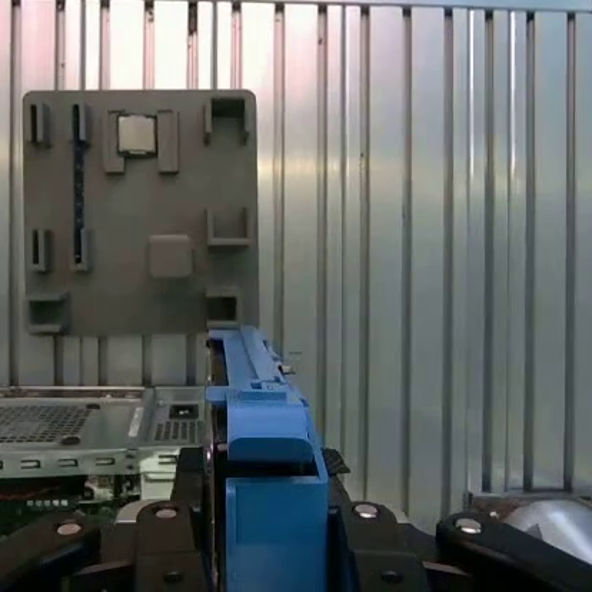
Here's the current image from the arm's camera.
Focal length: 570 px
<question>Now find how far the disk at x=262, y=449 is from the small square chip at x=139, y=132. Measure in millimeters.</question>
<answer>411 mm</answer>
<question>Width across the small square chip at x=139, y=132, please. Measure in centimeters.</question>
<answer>3.2 cm</answer>
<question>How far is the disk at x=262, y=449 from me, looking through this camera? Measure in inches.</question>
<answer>4.8 in</answer>
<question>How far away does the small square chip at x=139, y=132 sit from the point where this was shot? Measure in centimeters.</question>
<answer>49.6 cm</answer>
